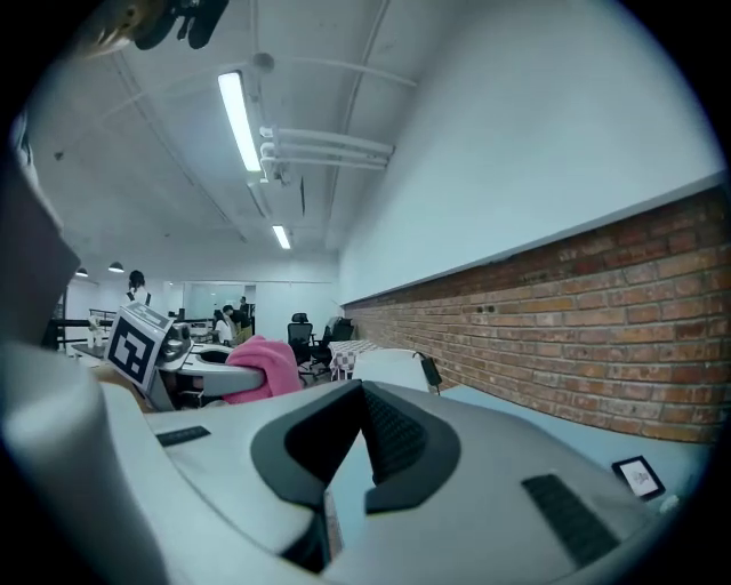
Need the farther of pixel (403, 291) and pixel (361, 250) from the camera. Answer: Pixel (361, 250).
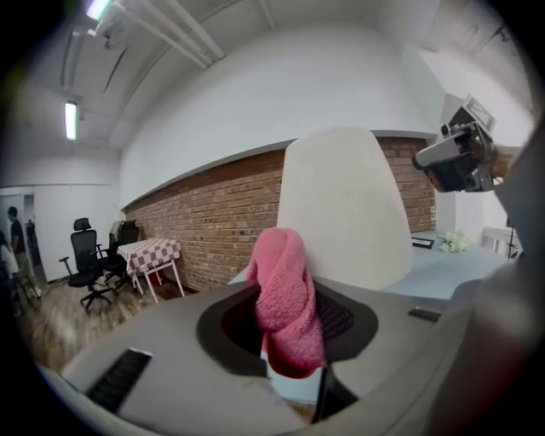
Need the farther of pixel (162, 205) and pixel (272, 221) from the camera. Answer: Pixel (162, 205).
